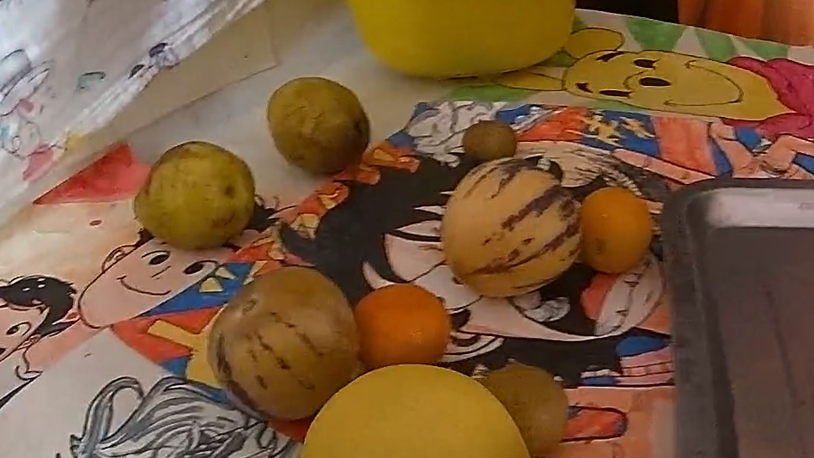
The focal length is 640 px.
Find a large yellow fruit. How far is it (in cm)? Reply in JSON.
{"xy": [509, 226], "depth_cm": 20.8}
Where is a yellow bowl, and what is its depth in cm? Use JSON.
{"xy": [500, 12], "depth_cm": 37.8}
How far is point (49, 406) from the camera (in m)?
0.222
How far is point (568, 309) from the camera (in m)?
0.222
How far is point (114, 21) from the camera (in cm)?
34.8
